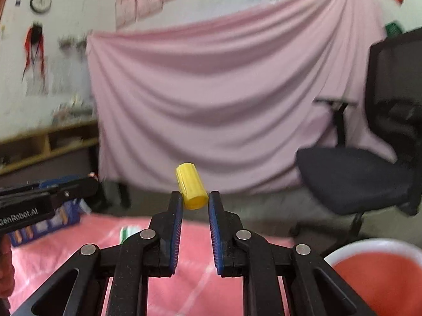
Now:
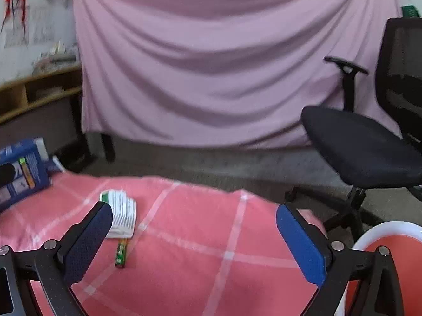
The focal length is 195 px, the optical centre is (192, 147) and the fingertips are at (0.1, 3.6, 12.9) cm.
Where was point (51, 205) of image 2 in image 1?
[81, 235]
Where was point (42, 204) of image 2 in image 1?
[75, 235]
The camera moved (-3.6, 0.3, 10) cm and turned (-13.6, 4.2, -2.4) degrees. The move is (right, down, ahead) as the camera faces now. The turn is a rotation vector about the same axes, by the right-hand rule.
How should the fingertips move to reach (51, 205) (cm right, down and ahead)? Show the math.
Same point in image 1: (81, 235)
Lens distortion: too large to triangulate
Estimated depth: about 22.9 cm
Right of the camera: about -21.3 cm
Down from the camera: about 8.8 cm
Offset = (right, down, depth) - fingertips = (-21.3, 8.8, 22.9) - (0.1, 3.6, 12.9) = (-21.4, 5.2, 10.0) cm
Between the fingers? no
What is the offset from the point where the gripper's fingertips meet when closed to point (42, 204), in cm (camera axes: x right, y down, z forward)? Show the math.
Same point in image 1: (75, 235)
Lens distortion: too large to triangulate
Estimated depth: about 22.5 cm
Right of the camera: about -22.9 cm
Down from the camera: about 8.9 cm
Offset = (right, down, depth) - fingertips = (-22.9, 8.9, 22.5) - (0.1, 3.6, 12.9) = (-23.0, 5.3, 9.6) cm
Between the fingers? no
